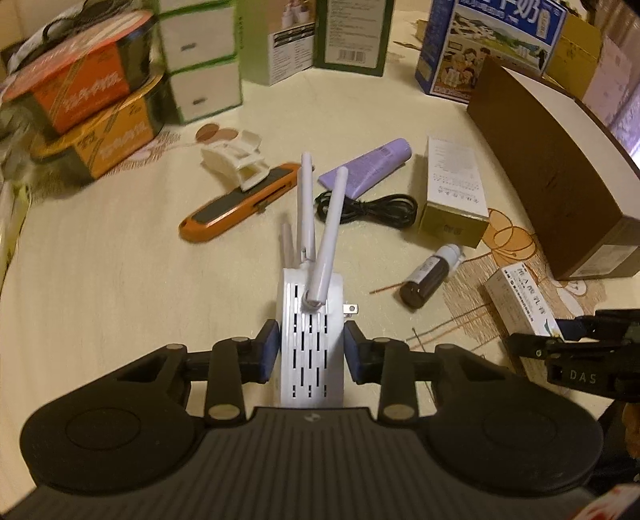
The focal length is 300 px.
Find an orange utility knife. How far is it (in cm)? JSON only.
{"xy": [221, 213], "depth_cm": 25.6}
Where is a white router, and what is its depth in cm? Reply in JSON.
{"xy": [310, 380], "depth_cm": 12.7}
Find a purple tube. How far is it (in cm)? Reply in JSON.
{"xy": [372, 167], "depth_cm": 30.2}
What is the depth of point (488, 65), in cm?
33.9
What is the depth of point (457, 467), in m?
0.040
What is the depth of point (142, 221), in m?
0.272
